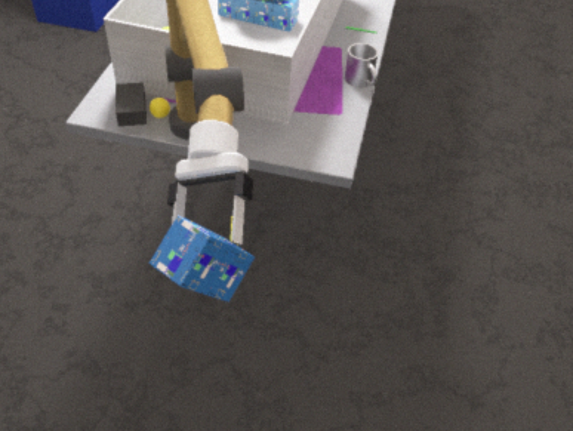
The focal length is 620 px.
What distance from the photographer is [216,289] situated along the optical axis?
91.2 cm

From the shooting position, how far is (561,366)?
169.8 centimetres

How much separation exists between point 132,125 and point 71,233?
740 millimetres

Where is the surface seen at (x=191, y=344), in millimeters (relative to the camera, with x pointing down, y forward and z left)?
(350, 1693, 258)

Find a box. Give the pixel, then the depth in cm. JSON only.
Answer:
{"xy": [202, 259], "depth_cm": 85.5}

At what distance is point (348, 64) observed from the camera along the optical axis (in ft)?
4.731

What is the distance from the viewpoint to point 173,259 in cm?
86.2

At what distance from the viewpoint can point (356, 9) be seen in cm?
171.0

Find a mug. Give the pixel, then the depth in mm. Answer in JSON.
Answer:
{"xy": [362, 68], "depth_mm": 1427}

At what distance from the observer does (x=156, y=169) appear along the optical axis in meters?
2.152

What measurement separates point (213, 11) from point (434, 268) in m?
0.988

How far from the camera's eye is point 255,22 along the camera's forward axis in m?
1.624

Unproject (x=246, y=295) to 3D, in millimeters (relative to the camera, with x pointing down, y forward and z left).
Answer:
(233, 1811, 116)

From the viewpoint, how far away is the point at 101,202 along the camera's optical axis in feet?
6.679

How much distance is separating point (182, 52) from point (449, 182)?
127.2cm
